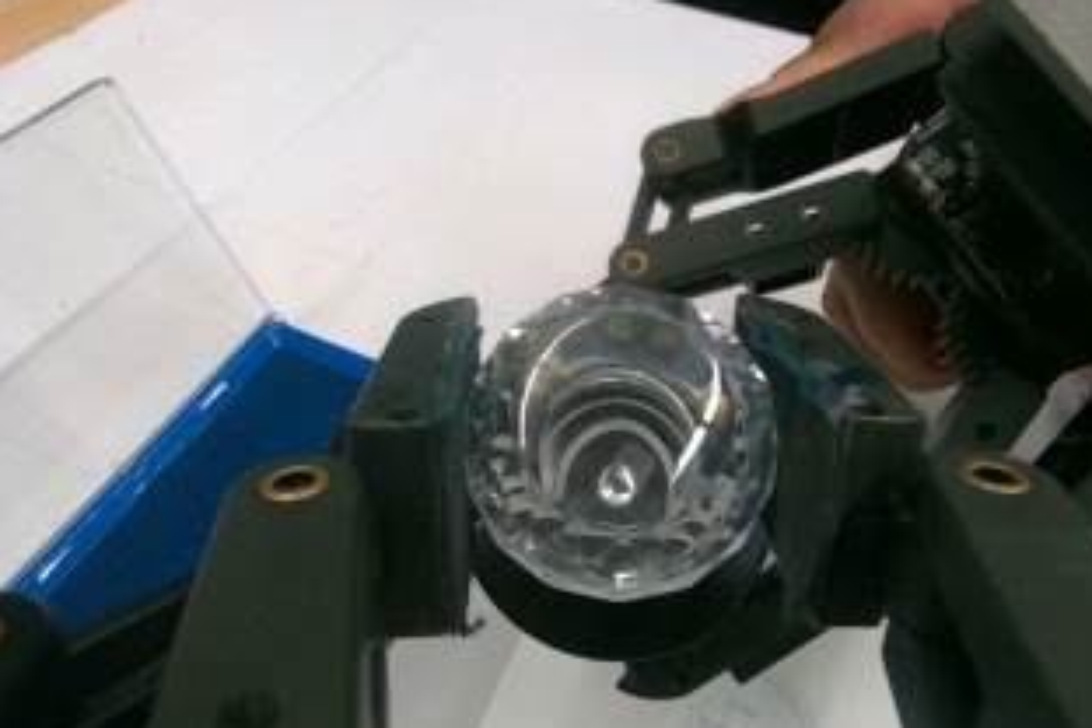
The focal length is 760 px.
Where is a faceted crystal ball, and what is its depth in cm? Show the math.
Location: (621, 449)
Edges: (621, 288), (621, 600)
Apparent size = 600 - 288 = 312 px
Physical size ≈ 3.8 cm
Distance = focal length * physical size / apparent size = 760 * 3.8 / 312 = 9.3 cm
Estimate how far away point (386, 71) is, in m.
0.384
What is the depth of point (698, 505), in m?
0.090
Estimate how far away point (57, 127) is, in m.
0.191
